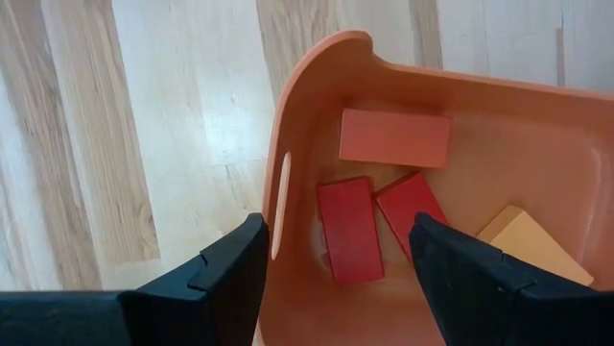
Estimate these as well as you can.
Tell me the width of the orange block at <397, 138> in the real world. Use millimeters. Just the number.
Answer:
29
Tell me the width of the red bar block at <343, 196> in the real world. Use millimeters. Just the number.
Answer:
31
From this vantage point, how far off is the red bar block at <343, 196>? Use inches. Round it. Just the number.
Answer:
7
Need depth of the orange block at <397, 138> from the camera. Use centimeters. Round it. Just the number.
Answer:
18
